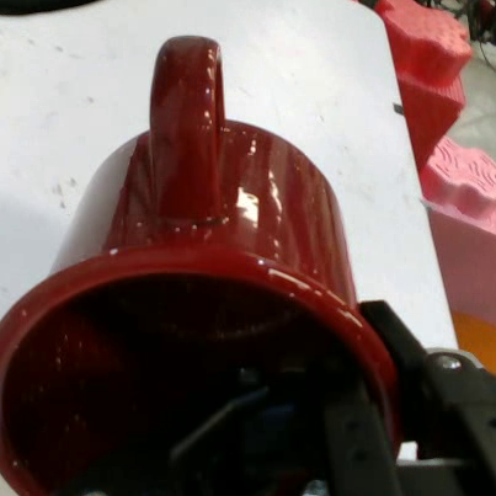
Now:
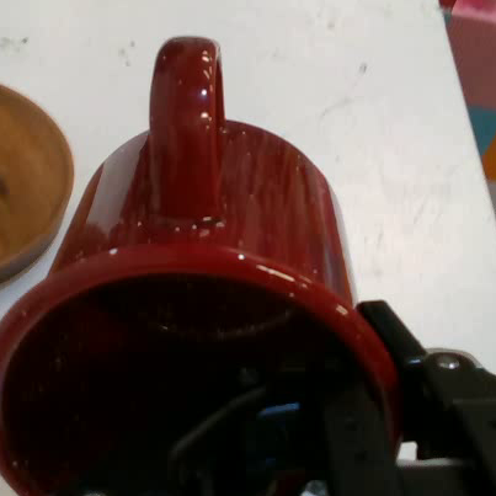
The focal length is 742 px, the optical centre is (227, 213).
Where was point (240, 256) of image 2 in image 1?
moved
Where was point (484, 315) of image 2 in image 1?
out of view
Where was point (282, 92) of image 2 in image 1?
hidden
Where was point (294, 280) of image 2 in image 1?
moved
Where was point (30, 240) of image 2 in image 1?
out of view
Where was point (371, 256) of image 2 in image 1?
out of view
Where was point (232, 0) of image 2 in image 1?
hidden
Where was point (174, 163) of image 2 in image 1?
moved
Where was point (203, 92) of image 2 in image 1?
moved
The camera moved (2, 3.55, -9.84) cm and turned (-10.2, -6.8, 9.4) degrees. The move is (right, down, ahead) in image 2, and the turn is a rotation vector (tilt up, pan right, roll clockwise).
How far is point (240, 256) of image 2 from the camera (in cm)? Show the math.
In image 1: it moved, so can't triangulate
Estimated depth ≈ 13.3 cm
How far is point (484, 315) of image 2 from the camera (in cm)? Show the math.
In image 1: out of view, so can't triangulate
Estimated depth ≈ 40.3 cm
